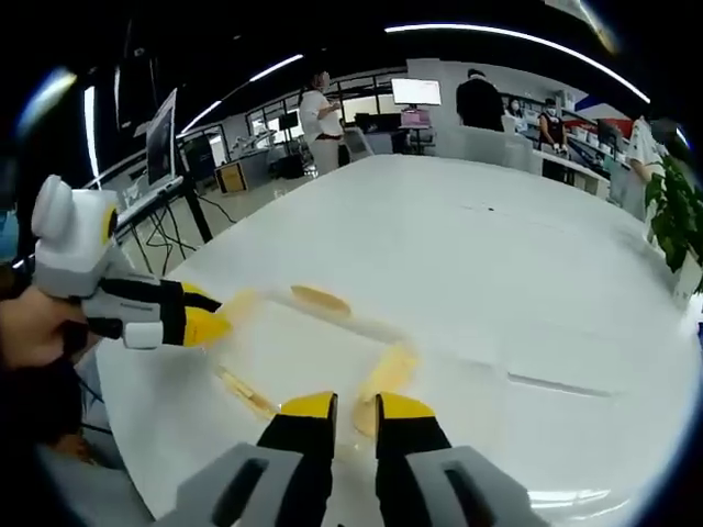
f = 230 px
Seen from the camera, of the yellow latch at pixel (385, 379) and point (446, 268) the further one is point (446, 268).
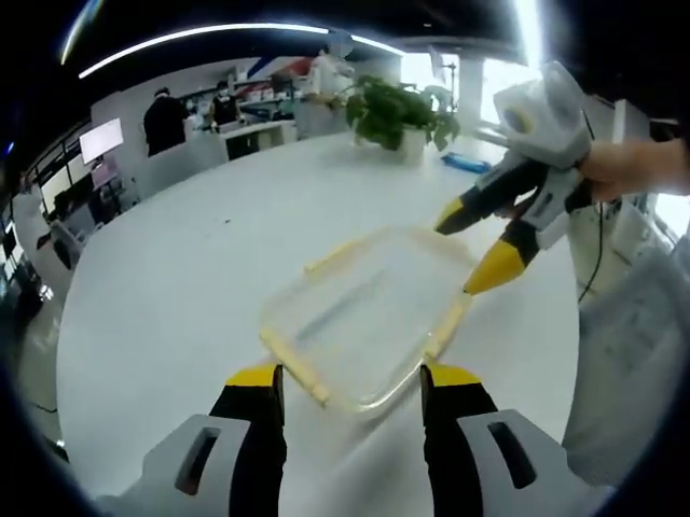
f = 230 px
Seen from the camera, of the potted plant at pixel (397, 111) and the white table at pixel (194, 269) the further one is the potted plant.
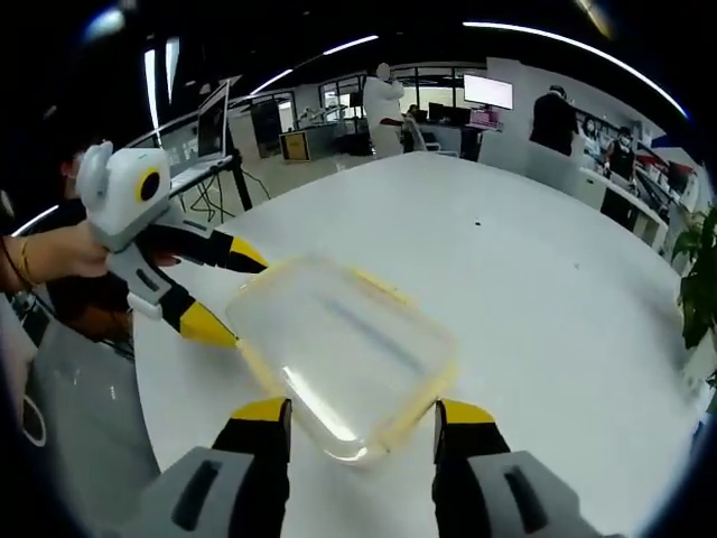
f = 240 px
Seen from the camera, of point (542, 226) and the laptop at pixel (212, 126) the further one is the laptop at pixel (212, 126).
